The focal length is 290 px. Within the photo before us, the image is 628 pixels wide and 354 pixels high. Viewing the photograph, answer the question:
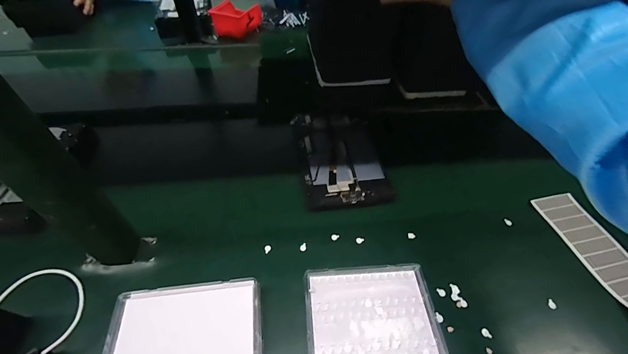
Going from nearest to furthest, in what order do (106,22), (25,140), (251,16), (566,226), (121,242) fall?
(25,140) → (121,242) → (566,226) → (251,16) → (106,22)

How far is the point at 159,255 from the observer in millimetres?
444

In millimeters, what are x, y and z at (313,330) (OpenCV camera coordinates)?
(-1, 194, 373)

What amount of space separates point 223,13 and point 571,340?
0.999m

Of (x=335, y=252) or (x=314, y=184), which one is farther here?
(x=314, y=184)

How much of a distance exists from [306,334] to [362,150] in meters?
0.336

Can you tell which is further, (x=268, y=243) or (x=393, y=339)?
(x=268, y=243)

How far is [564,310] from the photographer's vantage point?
40.4 cm

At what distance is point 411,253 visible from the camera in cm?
45.2

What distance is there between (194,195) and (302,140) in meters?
0.224

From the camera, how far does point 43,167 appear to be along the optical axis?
0.286m

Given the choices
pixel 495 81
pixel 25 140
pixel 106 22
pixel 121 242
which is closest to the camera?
pixel 25 140

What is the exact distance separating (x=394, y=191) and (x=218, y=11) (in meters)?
0.715

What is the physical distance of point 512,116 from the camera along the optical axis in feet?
1.176

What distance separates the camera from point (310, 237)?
46.8 cm

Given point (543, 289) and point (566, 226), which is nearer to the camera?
point (543, 289)

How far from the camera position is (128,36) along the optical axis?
1.159 meters

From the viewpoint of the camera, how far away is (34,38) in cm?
88.5

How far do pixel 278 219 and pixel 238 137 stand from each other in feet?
0.821

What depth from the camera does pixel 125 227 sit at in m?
0.411

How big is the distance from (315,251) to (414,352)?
183 millimetres

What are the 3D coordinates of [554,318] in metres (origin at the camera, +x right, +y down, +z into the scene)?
(0.326, 0.192, 0.399)

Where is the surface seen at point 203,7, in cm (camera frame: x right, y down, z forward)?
(-35.2, -53.6, 93.4)
